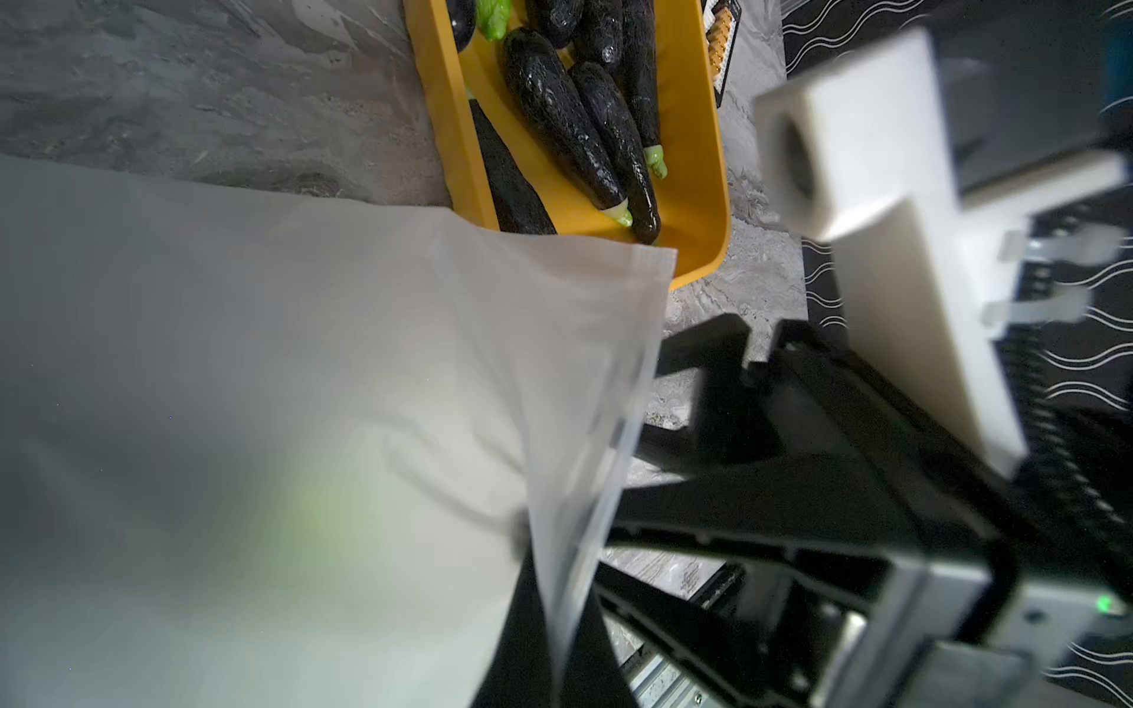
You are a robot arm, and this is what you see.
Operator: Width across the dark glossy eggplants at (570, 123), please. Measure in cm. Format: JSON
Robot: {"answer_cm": 3.9}
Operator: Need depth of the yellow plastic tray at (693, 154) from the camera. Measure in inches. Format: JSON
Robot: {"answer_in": 13.9}
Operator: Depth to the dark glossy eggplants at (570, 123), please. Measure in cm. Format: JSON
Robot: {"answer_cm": 28.3}
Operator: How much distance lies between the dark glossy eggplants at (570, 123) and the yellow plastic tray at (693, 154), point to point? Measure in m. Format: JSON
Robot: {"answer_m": 0.132}
